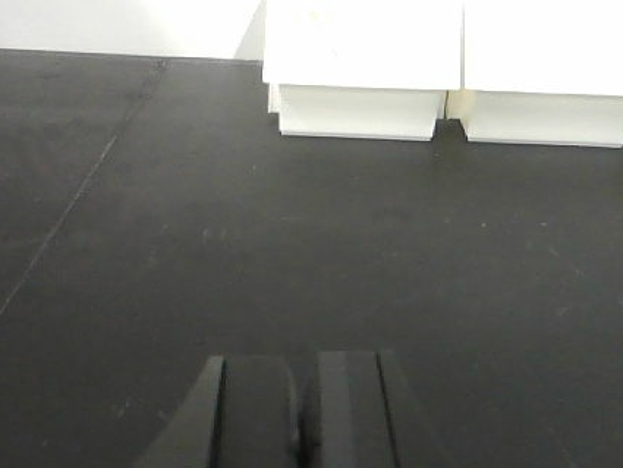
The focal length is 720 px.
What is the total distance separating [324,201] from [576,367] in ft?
0.685

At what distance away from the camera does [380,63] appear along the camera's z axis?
583 mm

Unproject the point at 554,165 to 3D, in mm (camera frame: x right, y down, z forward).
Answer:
(192, -54, 575)

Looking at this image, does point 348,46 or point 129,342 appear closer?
point 129,342

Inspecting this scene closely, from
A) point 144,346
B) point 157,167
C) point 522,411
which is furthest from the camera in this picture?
point 157,167

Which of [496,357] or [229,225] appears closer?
[496,357]

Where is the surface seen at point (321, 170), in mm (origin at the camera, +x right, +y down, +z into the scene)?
(8, -48, 554)

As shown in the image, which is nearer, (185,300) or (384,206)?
(185,300)

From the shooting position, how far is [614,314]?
0.410 metres

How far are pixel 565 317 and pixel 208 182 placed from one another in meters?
0.264

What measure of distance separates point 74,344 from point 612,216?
1.197ft

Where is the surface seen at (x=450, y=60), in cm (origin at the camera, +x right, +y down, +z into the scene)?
(11.0, -13.6, 56.9)

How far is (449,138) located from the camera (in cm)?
61.4

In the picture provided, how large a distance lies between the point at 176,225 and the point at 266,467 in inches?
15.79

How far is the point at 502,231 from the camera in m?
0.484

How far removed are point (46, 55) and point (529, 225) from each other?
55.3 cm

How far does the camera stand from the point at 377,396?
10.0 centimetres

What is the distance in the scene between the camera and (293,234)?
1.548ft

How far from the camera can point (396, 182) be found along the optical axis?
540 mm

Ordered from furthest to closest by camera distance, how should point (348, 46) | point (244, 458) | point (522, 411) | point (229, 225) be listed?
point (348, 46)
point (229, 225)
point (522, 411)
point (244, 458)

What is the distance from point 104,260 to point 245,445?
1.201 feet

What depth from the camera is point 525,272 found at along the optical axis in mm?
443

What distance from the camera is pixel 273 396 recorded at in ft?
0.338
